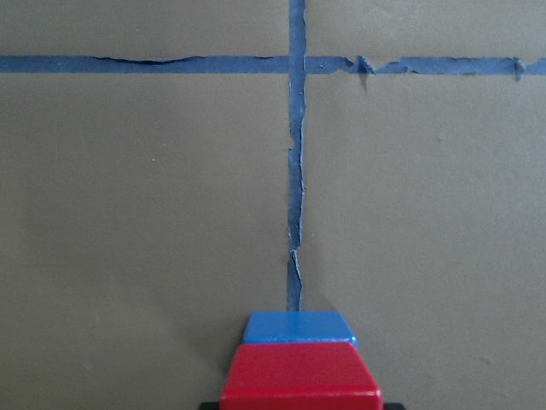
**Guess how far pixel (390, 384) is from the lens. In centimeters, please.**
22.1 cm

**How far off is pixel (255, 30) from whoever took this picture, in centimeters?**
22.6 cm

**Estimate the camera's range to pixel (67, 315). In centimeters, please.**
22.3 cm

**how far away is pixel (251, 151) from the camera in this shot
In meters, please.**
0.224 m

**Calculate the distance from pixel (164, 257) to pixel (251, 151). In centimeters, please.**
7.7 cm

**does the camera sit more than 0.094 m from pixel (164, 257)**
yes

